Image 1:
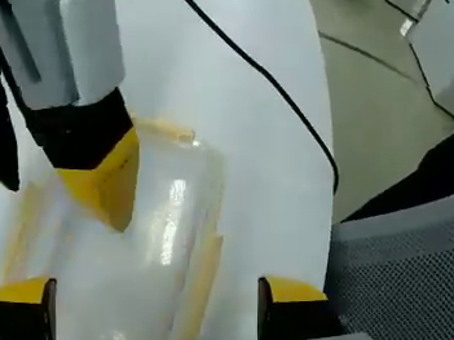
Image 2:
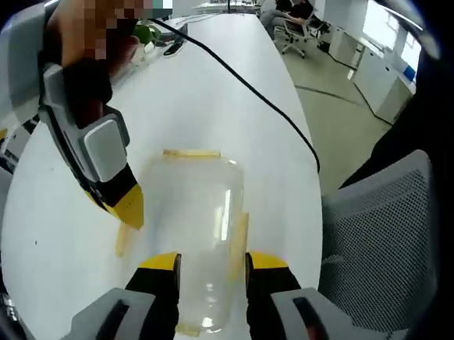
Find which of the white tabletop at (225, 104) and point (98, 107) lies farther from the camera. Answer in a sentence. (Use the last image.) Given the white tabletop at (225, 104) and point (98, 107), the farther one from the lens is the white tabletop at (225, 104).
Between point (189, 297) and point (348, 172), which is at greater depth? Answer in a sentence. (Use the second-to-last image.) Comparing point (348, 172) and point (189, 297), the more distant object is point (348, 172).
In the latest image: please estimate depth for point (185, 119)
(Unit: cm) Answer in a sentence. The image puts point (185, 119) at a depth of 28.8cm.
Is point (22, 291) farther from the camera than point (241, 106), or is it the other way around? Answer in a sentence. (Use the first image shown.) For point (22, 291) versus point (241, 106), the deeper object is point (241, 106).
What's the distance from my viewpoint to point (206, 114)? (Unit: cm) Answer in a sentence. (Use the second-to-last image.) From the lens, point (206, 114) is about 26.4cm away.
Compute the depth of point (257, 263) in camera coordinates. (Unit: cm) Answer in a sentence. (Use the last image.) The distance between the lens and point (257, 263) is 9.2cm.
